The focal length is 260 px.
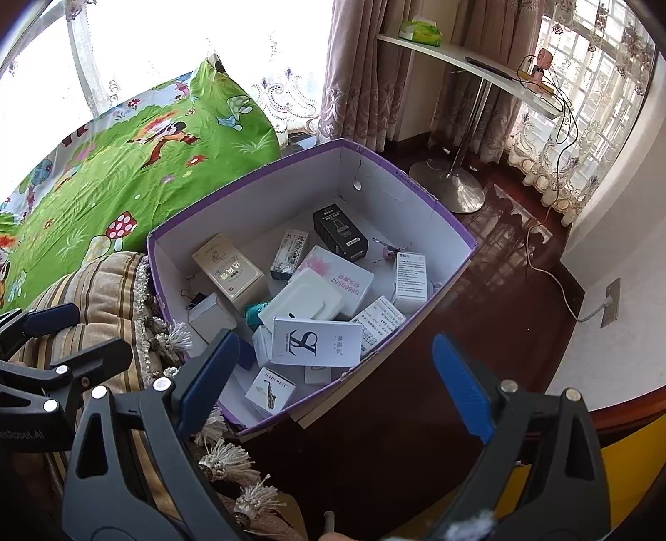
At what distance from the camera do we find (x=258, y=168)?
298mm

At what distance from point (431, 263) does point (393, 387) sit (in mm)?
568

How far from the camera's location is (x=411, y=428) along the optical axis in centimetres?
65.3

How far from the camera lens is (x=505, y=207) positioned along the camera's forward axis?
121.4 centimetres

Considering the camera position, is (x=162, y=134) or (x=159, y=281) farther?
(x=162, y=134)

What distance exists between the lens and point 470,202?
117.3cm

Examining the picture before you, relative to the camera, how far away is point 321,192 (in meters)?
0.407

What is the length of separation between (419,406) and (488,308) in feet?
1.555

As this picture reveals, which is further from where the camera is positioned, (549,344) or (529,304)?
(529,304)

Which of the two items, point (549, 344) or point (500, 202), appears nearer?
point (549, 344)

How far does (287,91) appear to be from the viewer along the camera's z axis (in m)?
0.896

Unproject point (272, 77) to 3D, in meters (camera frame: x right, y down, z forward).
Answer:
(-0.255, -0.710, 0.798)

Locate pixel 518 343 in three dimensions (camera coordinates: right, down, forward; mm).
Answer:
(723, 336, 791)

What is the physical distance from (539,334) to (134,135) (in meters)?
1.521

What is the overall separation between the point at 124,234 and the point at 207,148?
189 millimetres

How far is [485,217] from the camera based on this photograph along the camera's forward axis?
115.5 cm

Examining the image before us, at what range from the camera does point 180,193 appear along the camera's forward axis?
0.289 meters

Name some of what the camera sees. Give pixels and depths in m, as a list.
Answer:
- purple-rimmed box (416, 187): 0.297 m
